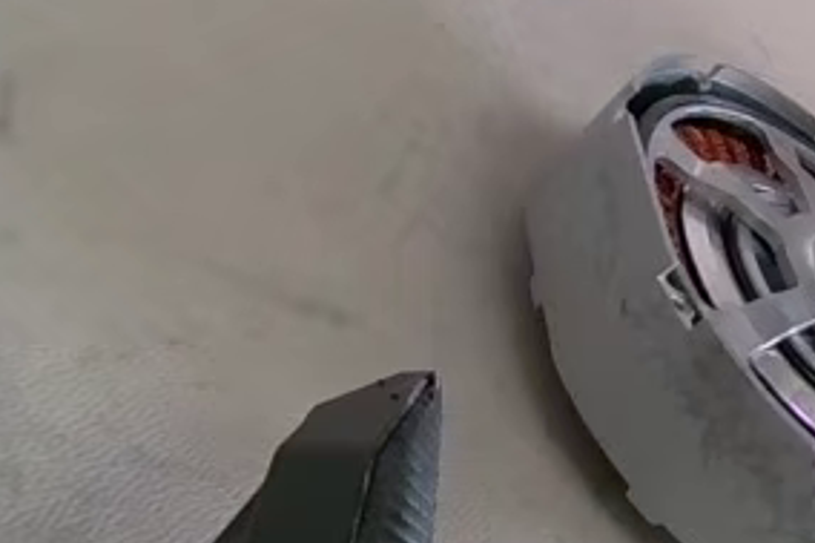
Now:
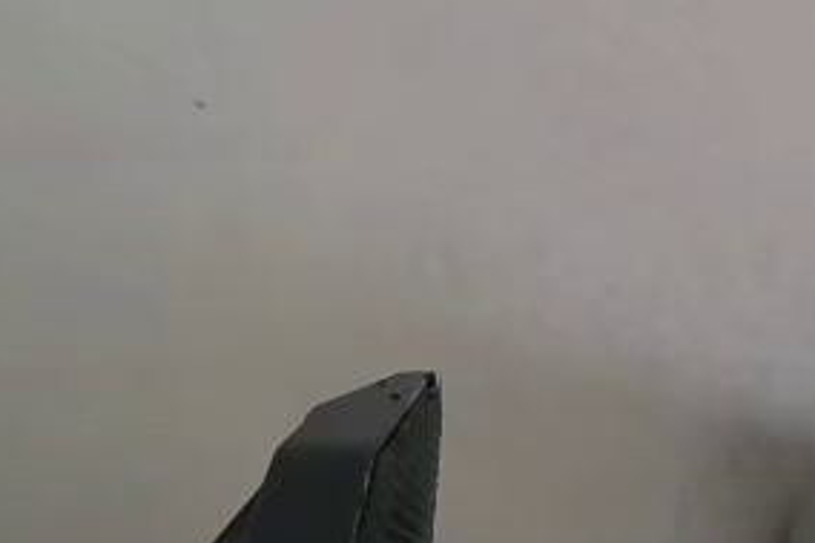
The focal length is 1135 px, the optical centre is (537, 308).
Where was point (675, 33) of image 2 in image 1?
out of view
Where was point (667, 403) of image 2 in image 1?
[420, 60]
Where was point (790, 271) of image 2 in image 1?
[589, 9]
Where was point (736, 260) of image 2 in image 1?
out of view
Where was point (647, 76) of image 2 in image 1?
out of view
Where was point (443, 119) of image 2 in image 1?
out of view
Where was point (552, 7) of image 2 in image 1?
out of view
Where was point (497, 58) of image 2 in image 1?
out of view
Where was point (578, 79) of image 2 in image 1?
out of view
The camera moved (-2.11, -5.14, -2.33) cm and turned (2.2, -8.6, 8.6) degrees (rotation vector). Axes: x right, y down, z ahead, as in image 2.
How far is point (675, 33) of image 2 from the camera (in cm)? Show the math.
Match in image 1: out of view, so can't triangulate
Depth by eye ≈ 33.1 cm
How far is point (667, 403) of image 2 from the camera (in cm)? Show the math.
Match in image 1: (420, 60)
Lens distortion: small
With the camera's turn undone = (420, 60) rotated by (-2.2, 8.6, -8.6) degrees = (558, 114)
Parallax in y = 114 - 403 = -289 px
Pixels from centre = 114 - 308 = -194 px
Depth = (focal length · move down - pixels from centre · move ahead) / parallax = (1135 · (-5.14) - (-194) · (-2.33)) / (-289) = (-5833.9 - 452.02) / (-289) = -6285.92 / (-289) = 21.8 cm
